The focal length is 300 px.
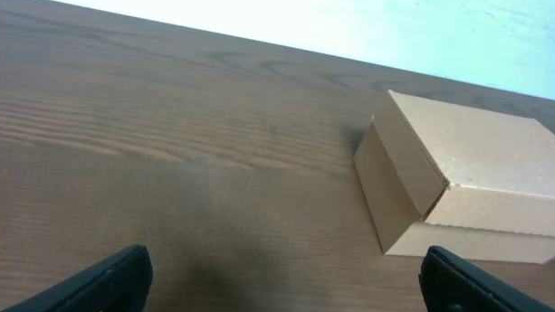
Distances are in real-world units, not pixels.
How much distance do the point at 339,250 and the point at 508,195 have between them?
13.9cm

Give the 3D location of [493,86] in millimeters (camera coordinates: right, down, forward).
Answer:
(501, -162, 664)

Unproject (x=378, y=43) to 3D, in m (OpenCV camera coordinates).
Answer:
(0.204, -0.226, 0.586)

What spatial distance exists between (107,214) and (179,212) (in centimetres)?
5.7

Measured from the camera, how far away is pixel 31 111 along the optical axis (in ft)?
1.018

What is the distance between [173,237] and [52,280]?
0.081 meters

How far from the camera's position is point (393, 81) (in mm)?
568

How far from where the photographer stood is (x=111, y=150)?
0.970 ft

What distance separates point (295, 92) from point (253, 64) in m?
0.096

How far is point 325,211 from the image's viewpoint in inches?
11.68

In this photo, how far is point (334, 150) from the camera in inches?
14.67

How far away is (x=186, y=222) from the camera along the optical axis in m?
0.254

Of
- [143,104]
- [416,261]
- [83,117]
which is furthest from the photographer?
[143,104]

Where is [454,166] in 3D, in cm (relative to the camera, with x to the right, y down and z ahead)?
(13.2, 0.8, 21.6)

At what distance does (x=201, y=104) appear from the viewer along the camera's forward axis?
0.384 metres

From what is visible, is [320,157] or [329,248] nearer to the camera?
[329,248]

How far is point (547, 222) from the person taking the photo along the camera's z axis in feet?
0.786

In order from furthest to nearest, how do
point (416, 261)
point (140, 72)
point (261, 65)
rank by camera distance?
point (261, 65)
point (140, 72)
point (416, 261)

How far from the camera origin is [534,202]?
0.220 m

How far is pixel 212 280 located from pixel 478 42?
0.679 metres

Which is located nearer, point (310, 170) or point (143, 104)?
point (310, 170)

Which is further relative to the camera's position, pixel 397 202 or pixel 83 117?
pixel 83 117

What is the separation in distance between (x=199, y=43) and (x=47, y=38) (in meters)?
0.212
